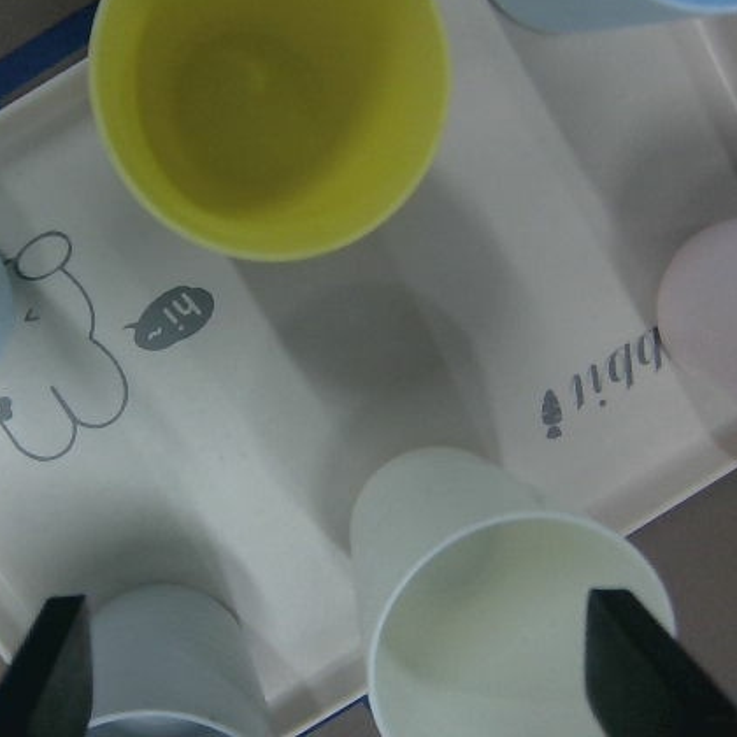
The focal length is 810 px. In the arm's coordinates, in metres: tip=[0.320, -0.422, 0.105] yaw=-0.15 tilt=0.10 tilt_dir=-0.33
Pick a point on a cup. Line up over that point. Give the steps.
Cup: pixel (478, 574)
Spot straight below the gripper: (277, 449)
Offset right in the image ~ 0.065 m
Offset up in the image ~ -0.043 m
Image right, in the arm's axes = (cos(yaw), sin(yaw)) = (cos(-0.15), sin(-0.15)) = (0.989, -0.149)
Image up, in the arm's axes = (-sin(yaw), cos(yaw)) = (0.149, 0.989)
Move = offset right * image right + offset up * image up = 0.065 * (0.989, -0.149) + (-0.043) * (0.149, 0.989) = (0.058, -0.052) m
Target = tip + move = (0.320, -0.422) + (0.058, -0.052) = (0.378, -0.474) m
Length of the move = sqrt(0.058**2 + (-0.052)**2) = 0.078 m
Lined up before moving (within 0.02 m)? 0.078 >= 0.02, so no
